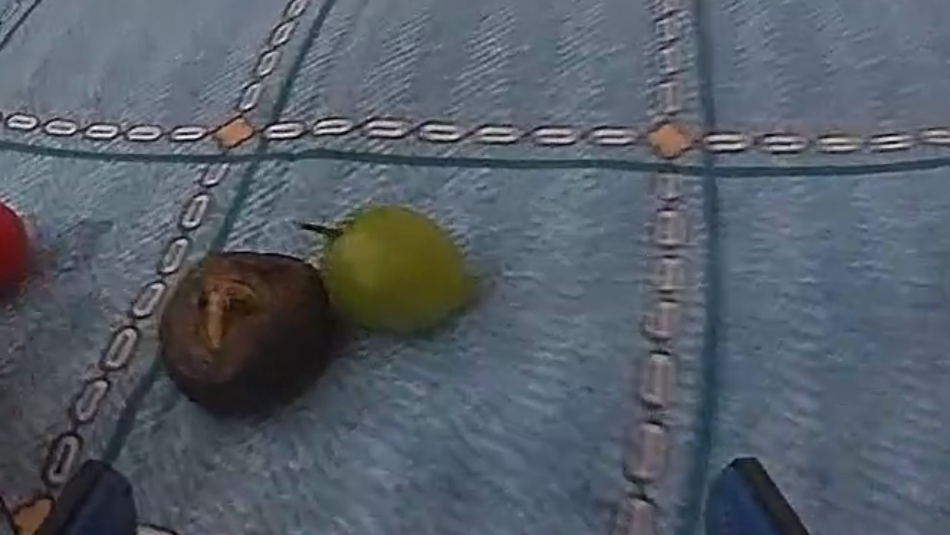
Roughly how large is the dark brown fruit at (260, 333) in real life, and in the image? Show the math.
Real span ~ 3.8 cm
Edges: (160, 333), (334, 333)
Span in pixels = 334 - 160 = 174 px
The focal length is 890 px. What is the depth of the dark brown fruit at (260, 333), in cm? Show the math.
Depth = focal length * real span / span in pixels = 890 * 3.8 / 174 = 19.4 cm
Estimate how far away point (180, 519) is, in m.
0.17
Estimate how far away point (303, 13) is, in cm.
29.6
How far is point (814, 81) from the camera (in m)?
0.24
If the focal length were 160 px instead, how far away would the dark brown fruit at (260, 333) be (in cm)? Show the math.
Depth = focal length * real span / span in pixels = 160 * 3.8 / 174 = 3.5 cm
